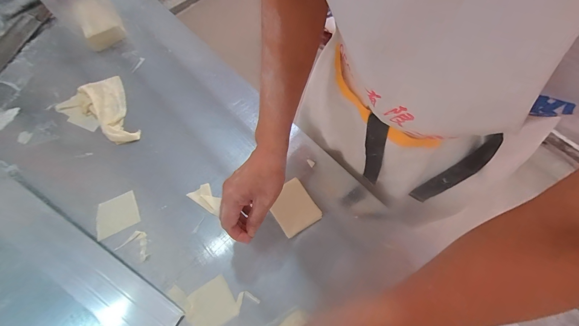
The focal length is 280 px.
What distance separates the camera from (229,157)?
0.631 metres

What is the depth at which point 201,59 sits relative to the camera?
0.817m

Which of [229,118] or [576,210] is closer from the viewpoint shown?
[576,210]

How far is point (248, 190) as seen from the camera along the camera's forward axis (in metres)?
0.389

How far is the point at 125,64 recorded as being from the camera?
0.775 metres

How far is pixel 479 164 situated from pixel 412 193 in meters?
0.165

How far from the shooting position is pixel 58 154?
0.646 meters

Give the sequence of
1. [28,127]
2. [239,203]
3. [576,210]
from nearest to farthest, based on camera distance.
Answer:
[576,210], [239,203], [28,127]

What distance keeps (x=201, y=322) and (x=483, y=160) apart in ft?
1.706

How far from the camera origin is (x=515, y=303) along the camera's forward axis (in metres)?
0.247

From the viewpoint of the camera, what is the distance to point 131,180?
2.039 ft

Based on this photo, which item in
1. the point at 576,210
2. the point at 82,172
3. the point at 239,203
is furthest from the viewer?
the point at 82,172

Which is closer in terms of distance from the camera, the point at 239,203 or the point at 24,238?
the point at 239,203

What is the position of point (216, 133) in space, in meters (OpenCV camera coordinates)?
(-0.176, -0.071, 0.679)

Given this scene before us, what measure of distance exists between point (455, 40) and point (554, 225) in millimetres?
172

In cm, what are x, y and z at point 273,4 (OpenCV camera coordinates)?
(-2.1, -20.6, 36.5)

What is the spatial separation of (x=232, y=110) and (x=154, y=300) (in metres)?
0.436

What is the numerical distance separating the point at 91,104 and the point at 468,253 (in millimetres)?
826

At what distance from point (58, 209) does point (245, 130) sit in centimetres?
42.7

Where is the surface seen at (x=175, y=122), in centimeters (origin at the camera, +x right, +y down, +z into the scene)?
(-28.6, -10.3, 71.0)

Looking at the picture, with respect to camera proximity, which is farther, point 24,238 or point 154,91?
point 154,91

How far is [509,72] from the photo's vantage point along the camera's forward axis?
0.585ft

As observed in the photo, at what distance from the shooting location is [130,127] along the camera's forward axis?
685 millimetres
